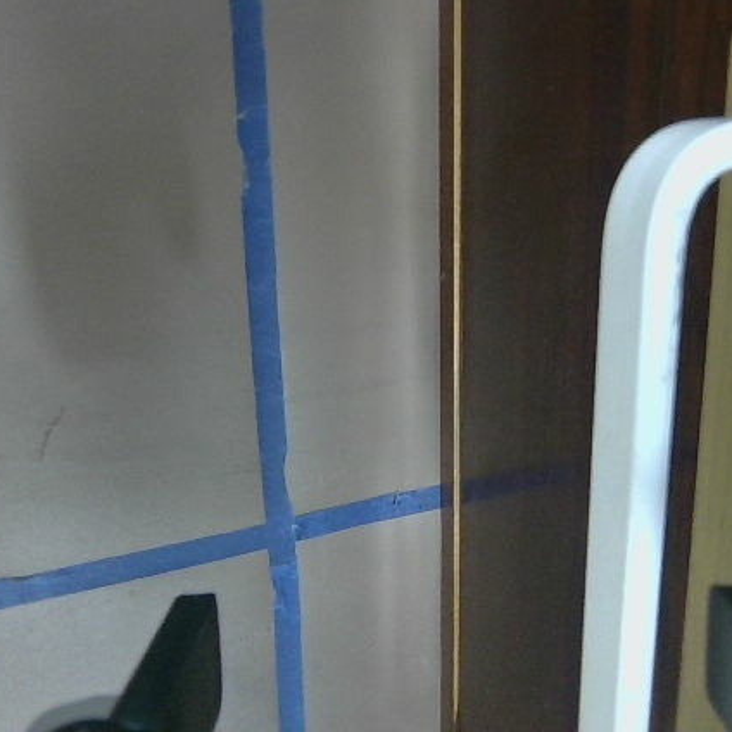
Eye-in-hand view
[request] what is distance of the white bent rod to the camera
A: 17.1 inches B: 9.1 inches C: 32.4 inches D: 4.8 inches
[reply] D
[request] gripper has to go left to reach the white bent rod?
A: Yes B: No
[reply] B
[request] Determine the vertical component, in the gripper camera image, of the white bent rod's offset from the gripper's pointing line.
A: down: 3.4 inches B: up: 3.4 inches
[reply] B
